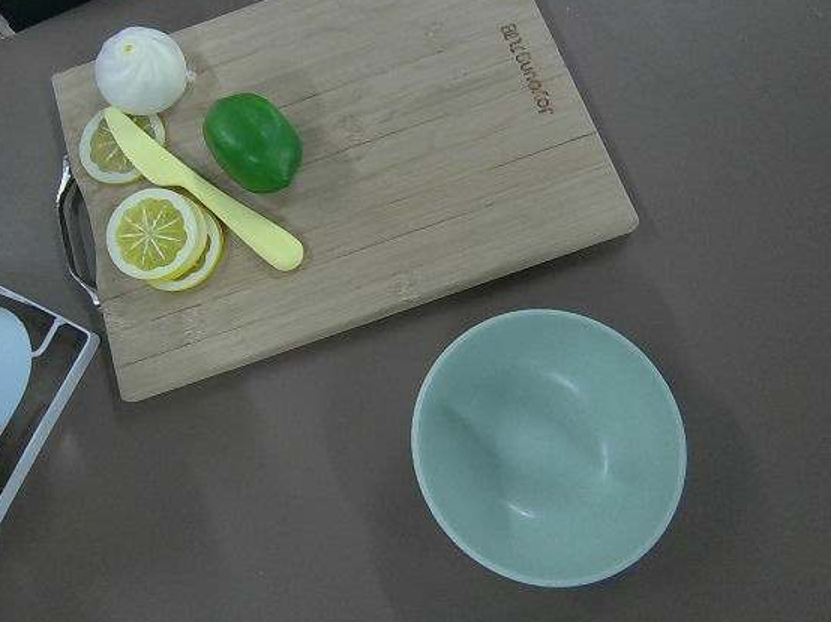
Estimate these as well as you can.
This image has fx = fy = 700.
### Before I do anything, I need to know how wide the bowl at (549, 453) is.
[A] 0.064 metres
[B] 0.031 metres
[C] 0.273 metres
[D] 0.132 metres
[D]

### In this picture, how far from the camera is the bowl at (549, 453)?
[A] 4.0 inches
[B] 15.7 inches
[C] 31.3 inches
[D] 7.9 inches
[B]

